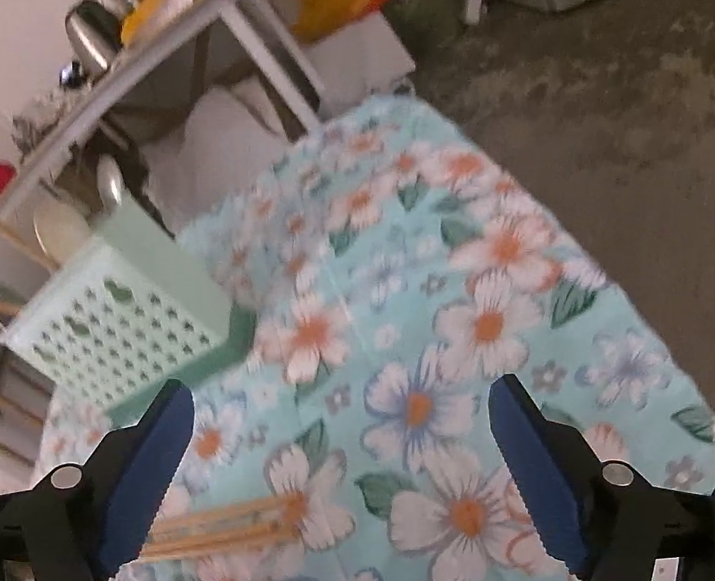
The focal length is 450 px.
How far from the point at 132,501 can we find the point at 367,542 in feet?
0.472

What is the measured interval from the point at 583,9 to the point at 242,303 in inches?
67.96

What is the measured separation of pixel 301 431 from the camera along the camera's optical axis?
244mm

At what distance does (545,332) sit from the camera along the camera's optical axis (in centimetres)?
21.3

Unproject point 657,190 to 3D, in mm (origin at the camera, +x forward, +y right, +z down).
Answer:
(756, 621, -198)

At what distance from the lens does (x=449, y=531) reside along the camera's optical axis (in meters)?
0.174

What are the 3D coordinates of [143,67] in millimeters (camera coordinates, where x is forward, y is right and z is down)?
(732, -423, -438)

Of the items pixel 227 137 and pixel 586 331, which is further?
pixel 227 137

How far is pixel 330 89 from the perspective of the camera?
146.0cm

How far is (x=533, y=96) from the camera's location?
3.770 ft

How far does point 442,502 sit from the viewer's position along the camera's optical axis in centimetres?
18.5

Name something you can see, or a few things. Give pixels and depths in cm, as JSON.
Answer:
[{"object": "basket", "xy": [123, 323], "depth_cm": 28.8}]

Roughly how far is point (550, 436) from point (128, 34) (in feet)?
3.167

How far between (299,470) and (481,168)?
0.819 ft

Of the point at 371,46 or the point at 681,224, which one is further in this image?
the point at 371,46

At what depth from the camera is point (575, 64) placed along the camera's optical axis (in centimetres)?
113.5

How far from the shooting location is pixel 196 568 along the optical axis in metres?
0.216

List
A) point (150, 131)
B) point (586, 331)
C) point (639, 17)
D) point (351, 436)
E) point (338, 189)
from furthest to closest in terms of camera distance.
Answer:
1. point (150, 131)
2. point (639, 17)
3. point (338, 189)
4. point (351, 436)
5. point (586, 331)
